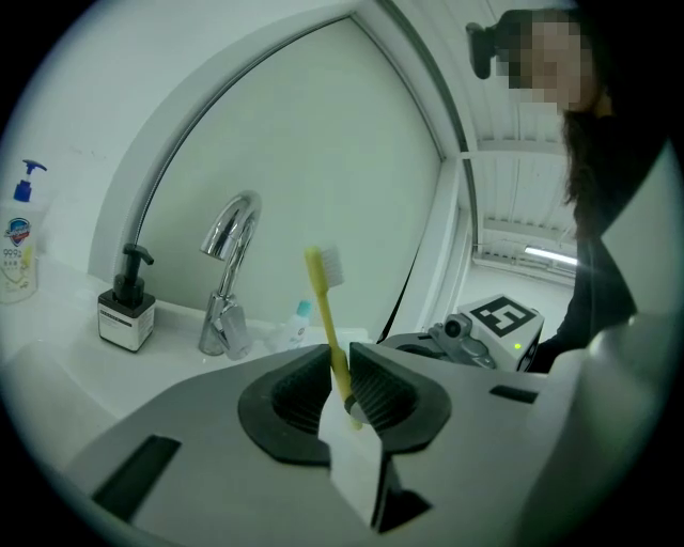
How far back from the lens is the spot at (x=299, y=126), in centimetres? Number only.

43.7

is the spot at (x=296, y=193) nearer to camera compared to the spot at (x=247, y=187)

No.

how far away is the spot at (x=364, y=138) from the camera in this shot
[centimetres] Number only.

63.8

Hey, which is nearer the camera, the spot at (x=364, y=327) or the spot at (x=216, y=264)?

spot at (x=216, y=264)

The spot at (x=400, y=275) — depth, in centimetres? Number only.

119.0

